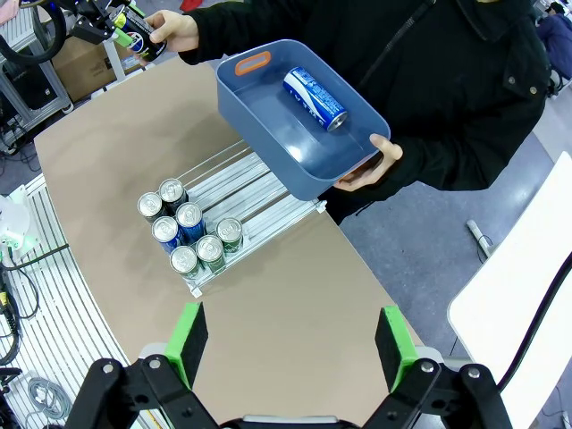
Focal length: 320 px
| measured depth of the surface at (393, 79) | 0.562 meters |
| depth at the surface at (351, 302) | 0.740 meters |
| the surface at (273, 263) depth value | 0.744 meters |
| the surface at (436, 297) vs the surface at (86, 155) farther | the surface at (436, 297) |
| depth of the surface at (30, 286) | 0.742 meters |
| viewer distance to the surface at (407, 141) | 0.555 meters |
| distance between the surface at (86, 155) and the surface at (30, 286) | 0.436 meters |
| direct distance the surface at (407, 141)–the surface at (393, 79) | 0.131 meters |
